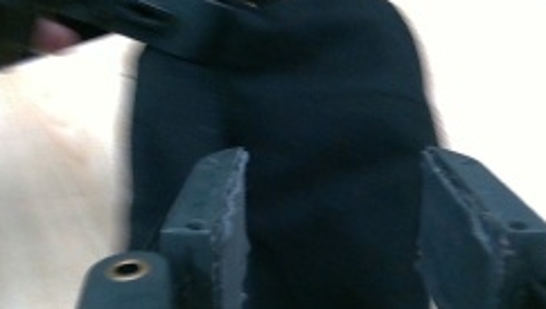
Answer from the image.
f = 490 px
What's the depth to pixel <161, 208>? Use centimetres.
Answer: Approximately 17.5 centimeters.
What distance separates pixel <107, 152> from the camera? Use centimetres.
Answer: Approximately 31.4 centimeters.
Give me the range from the camera to pixel <332, 262>. Use centimetres.
Answer: Approximately 17.2 centimeters.
